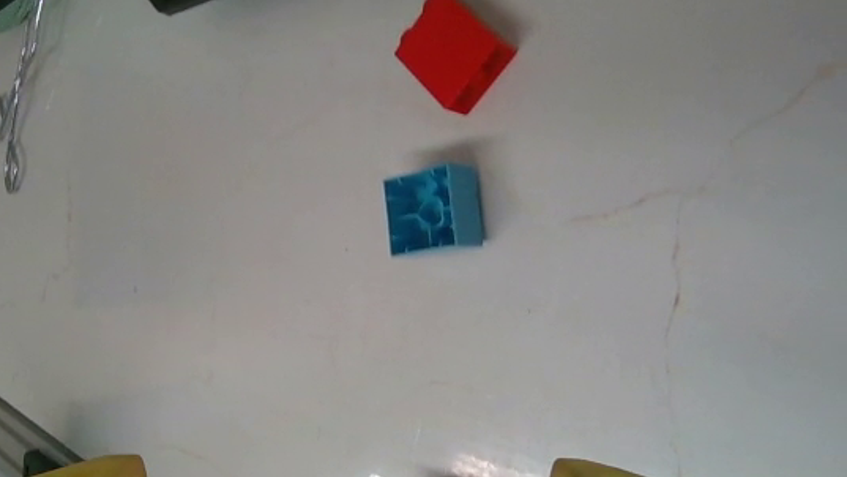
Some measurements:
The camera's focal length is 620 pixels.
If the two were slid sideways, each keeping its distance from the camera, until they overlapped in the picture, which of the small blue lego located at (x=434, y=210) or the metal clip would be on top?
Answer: the small blue lego
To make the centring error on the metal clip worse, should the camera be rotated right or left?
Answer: right
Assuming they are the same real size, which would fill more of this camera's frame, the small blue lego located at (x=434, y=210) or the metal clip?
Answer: the small blue lego
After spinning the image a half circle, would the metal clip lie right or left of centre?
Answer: right
